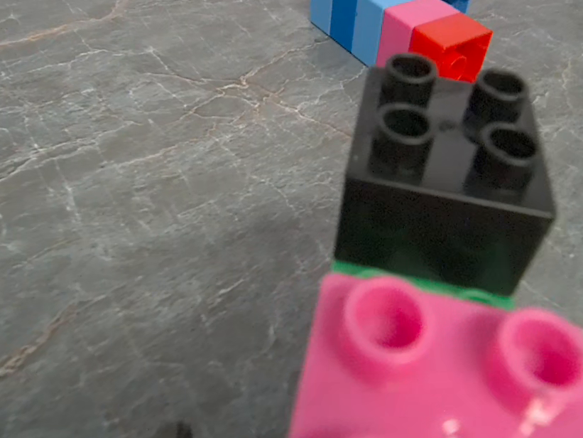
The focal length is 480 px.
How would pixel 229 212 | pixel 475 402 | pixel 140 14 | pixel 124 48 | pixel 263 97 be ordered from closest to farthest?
pixel 475 402
pixel 229 212
pixel 263 97
pixel 124 48
pixel 140 14

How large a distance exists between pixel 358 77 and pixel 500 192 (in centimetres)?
16.8

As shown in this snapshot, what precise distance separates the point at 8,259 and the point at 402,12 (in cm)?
17.8

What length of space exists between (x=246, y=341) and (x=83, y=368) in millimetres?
43

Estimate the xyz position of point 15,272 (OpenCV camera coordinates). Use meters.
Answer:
(-0.083, 0.014, 0.153)

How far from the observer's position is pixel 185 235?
16.4 cm

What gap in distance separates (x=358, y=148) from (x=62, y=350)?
10.3 cm

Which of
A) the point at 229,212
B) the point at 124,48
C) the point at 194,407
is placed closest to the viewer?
the point at 194,407

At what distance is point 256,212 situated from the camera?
0.171 meters

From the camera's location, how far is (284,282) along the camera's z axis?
0.153 metres

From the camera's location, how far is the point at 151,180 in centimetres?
18.0

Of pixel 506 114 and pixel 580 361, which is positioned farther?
pixel 506 114

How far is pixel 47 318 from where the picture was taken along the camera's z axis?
143 mm

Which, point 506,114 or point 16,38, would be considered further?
point 16,38

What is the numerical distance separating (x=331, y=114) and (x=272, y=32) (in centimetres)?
7.4

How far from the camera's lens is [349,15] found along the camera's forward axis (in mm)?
233

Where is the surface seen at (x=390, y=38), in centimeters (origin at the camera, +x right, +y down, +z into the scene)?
(4.6, -7.9, 21.4)

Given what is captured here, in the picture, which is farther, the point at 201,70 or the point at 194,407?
the point at 201,70

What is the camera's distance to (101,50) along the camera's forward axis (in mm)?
236

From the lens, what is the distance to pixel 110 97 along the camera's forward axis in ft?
0.693

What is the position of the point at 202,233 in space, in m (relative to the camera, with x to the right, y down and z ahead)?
(-0.029, 0.004, 0.165)

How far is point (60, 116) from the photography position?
0.660ft
